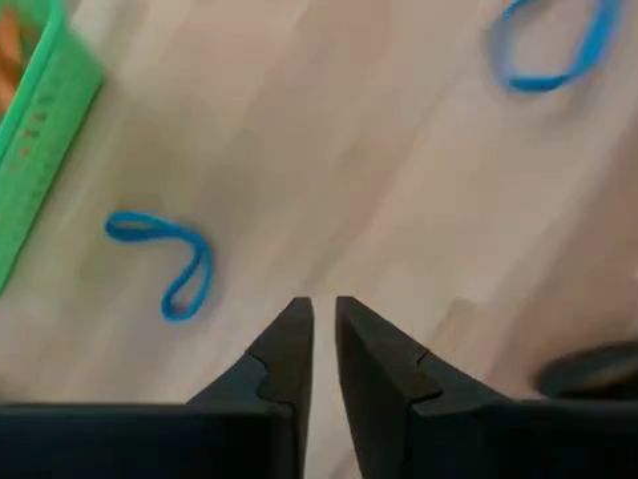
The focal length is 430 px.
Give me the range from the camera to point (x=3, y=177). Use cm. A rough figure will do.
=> 14 cm
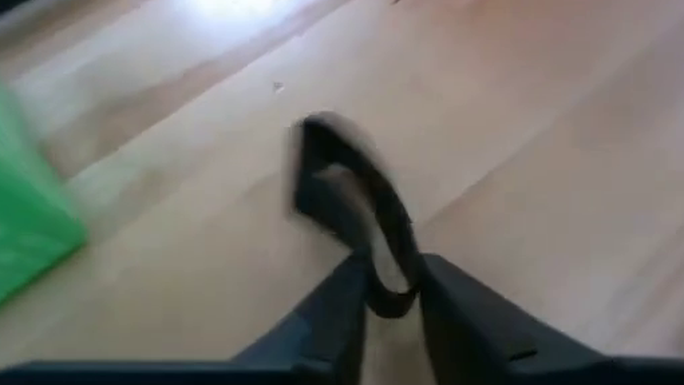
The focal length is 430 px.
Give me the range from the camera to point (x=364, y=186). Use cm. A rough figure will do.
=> 12 cm
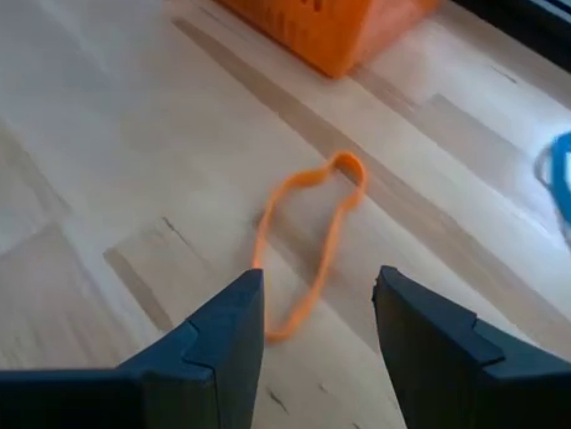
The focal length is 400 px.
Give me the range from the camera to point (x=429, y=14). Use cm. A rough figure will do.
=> 22 cm
